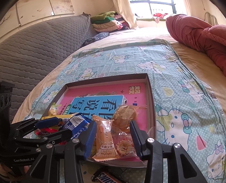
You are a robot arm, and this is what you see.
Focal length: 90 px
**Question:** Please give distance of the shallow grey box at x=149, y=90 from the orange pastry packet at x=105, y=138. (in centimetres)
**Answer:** 14.7

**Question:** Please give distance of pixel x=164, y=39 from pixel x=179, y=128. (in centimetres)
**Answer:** 61.1

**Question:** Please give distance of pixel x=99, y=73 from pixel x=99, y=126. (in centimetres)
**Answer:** 27.8

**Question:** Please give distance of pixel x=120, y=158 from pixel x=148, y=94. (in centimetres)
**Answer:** 15.8

